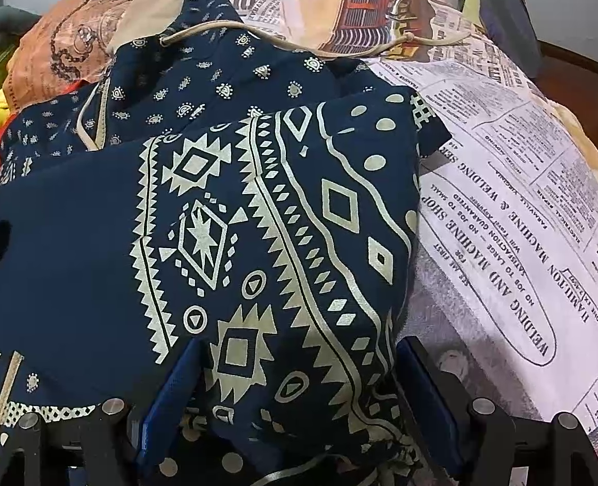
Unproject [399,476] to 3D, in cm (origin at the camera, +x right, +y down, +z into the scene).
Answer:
(3.5, 8.0, 8.3)

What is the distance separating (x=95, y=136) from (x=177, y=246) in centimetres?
13.7

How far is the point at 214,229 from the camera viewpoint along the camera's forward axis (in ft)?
0.449

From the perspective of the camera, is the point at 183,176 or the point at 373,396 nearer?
the point at 373,396

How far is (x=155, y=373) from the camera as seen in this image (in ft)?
0.273

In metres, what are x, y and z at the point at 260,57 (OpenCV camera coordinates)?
(-0.023, -0.115, 0.172)

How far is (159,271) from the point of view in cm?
13.8

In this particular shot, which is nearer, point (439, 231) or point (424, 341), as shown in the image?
point (424, 341)

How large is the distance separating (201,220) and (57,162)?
162 millimetres

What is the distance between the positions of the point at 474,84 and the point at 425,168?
115 millimetres

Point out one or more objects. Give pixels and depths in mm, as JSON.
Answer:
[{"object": "newspaper-print bedsheet", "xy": [536, 229], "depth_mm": 123}, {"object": "large navy hoodie", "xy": [253, 229], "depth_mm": 128}]

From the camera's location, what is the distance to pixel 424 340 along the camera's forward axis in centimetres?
11.5

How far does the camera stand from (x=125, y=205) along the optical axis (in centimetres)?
15.8

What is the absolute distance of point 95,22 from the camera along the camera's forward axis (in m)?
0.352

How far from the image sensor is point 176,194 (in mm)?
153

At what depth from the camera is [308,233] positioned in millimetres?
116

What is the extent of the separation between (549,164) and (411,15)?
0.276 meters
